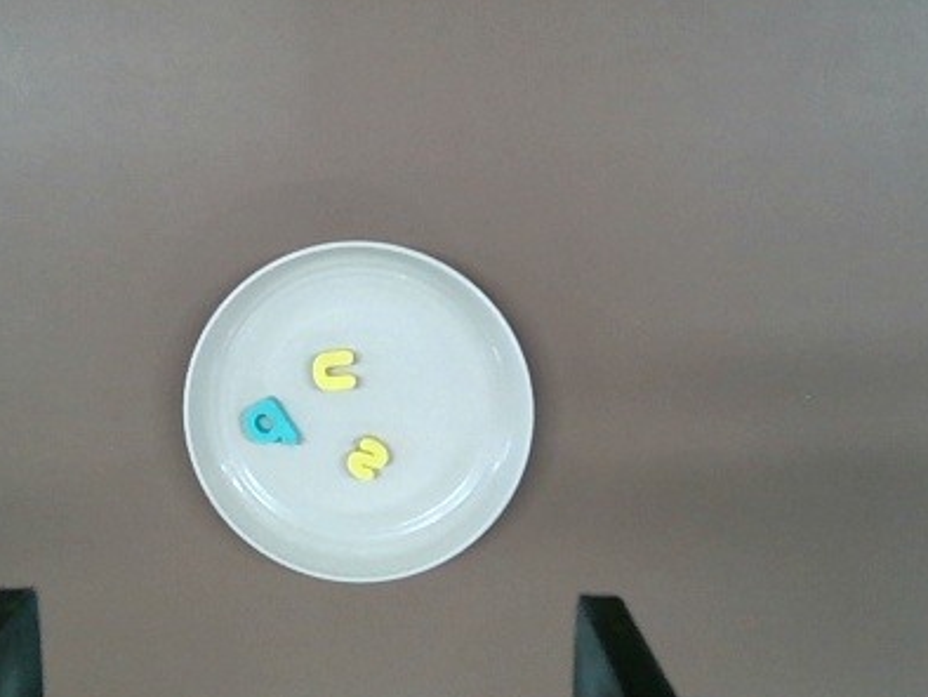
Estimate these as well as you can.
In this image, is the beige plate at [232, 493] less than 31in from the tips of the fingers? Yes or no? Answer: Yes.
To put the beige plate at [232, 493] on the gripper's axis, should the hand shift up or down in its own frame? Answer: Down.
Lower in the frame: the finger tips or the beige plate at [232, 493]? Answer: The finger tips.
